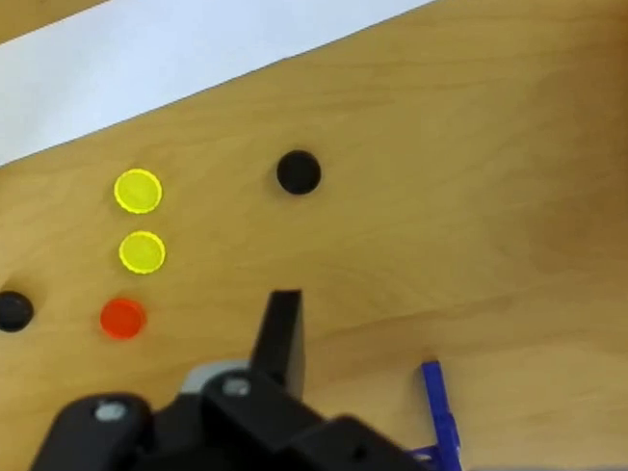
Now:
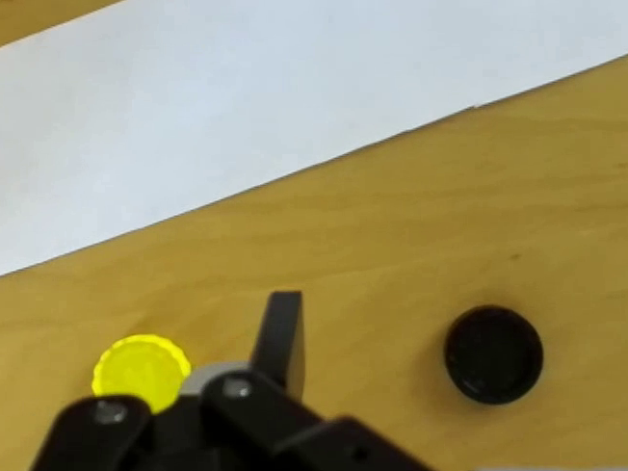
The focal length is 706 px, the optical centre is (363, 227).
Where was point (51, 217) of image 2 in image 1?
[80, 115]
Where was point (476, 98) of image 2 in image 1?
[285, 53]
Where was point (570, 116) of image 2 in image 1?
[331, 61]
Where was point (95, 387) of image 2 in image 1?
[115, 194]
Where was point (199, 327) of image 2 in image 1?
[162, 164]
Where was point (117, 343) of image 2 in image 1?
[123, 174]
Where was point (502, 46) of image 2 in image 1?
[297, 27]
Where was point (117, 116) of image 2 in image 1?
[107, 64]
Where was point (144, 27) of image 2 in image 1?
[114, 17]
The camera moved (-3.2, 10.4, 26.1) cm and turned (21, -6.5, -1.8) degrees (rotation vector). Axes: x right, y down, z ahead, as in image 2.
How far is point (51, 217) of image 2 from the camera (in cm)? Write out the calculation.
Match in image 1: (80, 115)
Lens distortion: small
With the camera's turn undone = (80, 115) rotated by (-21, 6.5, 1.8) degrees = (168, 369)
Disparity in y = 369 - 217 = 152 px
Pixels from centre = 369 - 227 = 142 px
Depth = (focal length · move down - pixels from centre · move ahead) / disparity = (706 · 10.4 - 142 · 26.1) / 152 = (7342.4 - 3706.2) / 152 = 3636.2 / 152 = 23.9 cm
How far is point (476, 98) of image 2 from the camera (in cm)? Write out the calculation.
Match in image 1: (285, 53)
Lens distortion: small
With the camera's turn undone = (285, 53) rotated by (-21, 6.5, 1.8) degrees = (368, 315)
Disparity in y = 315 - 98 = 217 px
Pixels from centre = 315 - 227 = 88 px
Depth = (focal length · move down - pixels from centre · move ahead) / disparity = (706 · 10.4 - 88 · 26.1) / 217 = (7342.4 - 2296.8) / 217 = 5045.6 / 217 = 23.3 cm
